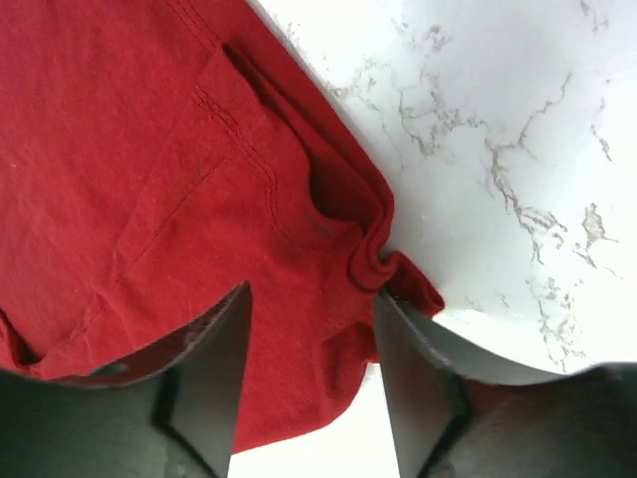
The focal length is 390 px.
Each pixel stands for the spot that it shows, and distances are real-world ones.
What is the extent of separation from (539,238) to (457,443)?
81mm

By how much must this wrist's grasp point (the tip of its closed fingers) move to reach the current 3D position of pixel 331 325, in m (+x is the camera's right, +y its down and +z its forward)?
(0.008, 0.015, 0.013)

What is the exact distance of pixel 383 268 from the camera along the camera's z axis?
5.47 inches

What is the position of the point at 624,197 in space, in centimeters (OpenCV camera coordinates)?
(8.3, -1.1, 10.4)

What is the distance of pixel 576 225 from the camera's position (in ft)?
0.367

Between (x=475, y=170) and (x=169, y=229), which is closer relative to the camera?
(x=475, y=170)

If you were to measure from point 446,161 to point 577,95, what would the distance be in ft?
0.122

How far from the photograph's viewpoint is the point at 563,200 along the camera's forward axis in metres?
0.111

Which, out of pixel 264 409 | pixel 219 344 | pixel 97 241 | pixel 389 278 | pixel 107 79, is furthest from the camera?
pixel 97 241

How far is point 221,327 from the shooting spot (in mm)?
101

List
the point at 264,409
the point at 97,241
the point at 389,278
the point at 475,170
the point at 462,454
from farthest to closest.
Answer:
the point at 97,241 → the point at 264,409 → the point at 389,278 → the point at 475,170 → the point at 462,454

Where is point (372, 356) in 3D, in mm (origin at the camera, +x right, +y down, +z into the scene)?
(23, 48, 160)

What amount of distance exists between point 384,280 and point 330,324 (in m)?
0.035

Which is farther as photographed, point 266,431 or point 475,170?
point 266,431

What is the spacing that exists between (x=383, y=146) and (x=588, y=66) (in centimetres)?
5.8

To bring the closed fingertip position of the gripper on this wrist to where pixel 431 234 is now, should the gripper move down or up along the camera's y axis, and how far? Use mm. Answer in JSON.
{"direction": "up", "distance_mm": 23}

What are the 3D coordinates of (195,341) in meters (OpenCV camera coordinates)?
(-0.029, 0.024, 0.091)

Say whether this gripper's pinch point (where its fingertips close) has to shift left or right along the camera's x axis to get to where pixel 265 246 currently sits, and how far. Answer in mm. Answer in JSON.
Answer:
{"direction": "left", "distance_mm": 20}

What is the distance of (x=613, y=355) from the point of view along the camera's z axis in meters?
0.122

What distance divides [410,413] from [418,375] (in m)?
0.014

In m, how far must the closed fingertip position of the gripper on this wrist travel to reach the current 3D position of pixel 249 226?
0.040

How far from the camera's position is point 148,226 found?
0.649 feet

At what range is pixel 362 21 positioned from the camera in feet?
0.384

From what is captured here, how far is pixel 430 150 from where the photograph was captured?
0.404 ft

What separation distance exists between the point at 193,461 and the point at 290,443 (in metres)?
0.171

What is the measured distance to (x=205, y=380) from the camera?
0.083 metres

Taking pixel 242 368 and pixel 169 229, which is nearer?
pixel 242 368
